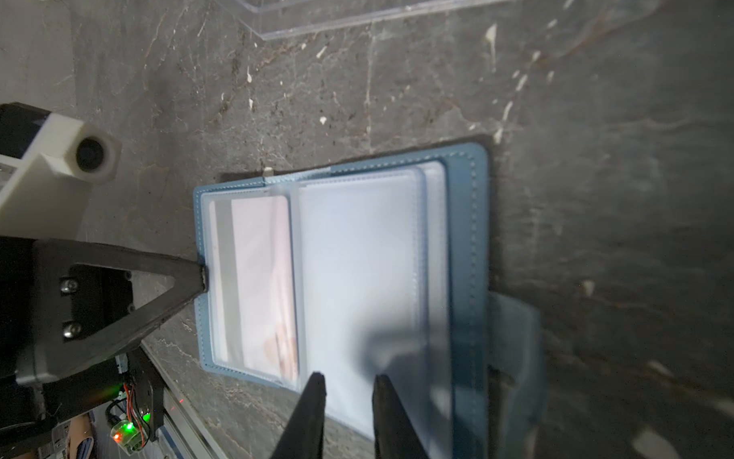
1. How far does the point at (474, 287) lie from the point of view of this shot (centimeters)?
8.5 centimeters
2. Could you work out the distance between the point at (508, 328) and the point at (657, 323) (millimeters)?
31 millimeters
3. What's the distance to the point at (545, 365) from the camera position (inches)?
3.1 inches
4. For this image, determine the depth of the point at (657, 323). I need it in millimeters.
67 millimeters
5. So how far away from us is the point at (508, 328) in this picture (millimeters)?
84 millimeters
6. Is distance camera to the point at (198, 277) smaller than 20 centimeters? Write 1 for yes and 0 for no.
1
